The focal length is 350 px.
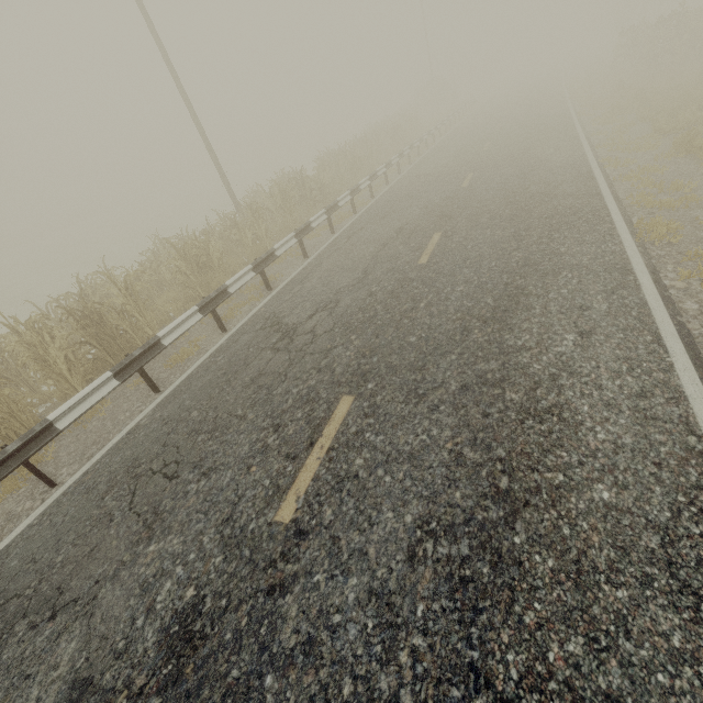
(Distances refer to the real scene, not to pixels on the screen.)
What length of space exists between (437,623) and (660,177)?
36.7 ft

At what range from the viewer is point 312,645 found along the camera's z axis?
2.58 m

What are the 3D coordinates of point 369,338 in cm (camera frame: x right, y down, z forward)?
(29, -20, 568)

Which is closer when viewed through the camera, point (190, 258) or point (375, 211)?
point (190, 258)

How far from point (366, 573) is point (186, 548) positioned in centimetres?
188

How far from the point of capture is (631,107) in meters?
15.8

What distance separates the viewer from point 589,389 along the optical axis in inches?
151

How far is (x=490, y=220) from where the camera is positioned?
8.57 m

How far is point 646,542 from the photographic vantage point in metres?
2.61

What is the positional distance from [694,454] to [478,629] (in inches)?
95.6

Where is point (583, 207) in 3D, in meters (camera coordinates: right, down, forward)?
(5.25, -3.26, 7.94)

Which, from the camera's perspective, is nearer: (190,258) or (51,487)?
(51,487)

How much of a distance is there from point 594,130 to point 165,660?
65.3 ft

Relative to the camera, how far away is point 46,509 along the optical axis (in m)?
4.65

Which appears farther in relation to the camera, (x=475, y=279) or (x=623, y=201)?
(x=623, y=201)

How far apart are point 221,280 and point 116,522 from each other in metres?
6.93

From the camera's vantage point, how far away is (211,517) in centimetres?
371

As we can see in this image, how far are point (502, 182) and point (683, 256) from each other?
6344 mm

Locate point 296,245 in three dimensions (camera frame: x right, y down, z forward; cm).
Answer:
(-195, -372, 1235)

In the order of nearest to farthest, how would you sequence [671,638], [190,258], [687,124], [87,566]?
1. [671,638]
2. [87,566]
3. [190,258]
4. [687,124]

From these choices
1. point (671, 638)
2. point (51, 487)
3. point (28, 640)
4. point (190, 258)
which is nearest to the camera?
point (671, 638)

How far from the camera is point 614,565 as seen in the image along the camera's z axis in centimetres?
254

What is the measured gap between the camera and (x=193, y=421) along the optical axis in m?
5.24
